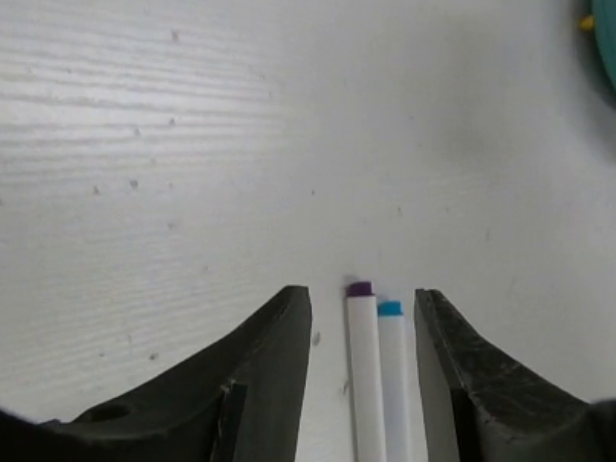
What is the depth value of the spot at pixel (564, 17)? approx. 40.3 cm
Checking: how far is the spot at pixel (577, 17) from my camera right now? approx. 41.2 cm
Looking at this photo, is the spot at pixel (204, 390) or the spot at pixel (158, 54) farther from where the picture was taken? the spot at pixel (158, 54)
Does the spot at pixel (103, 214) appear deeper in the image than the spot at pixel (344, 452)? no
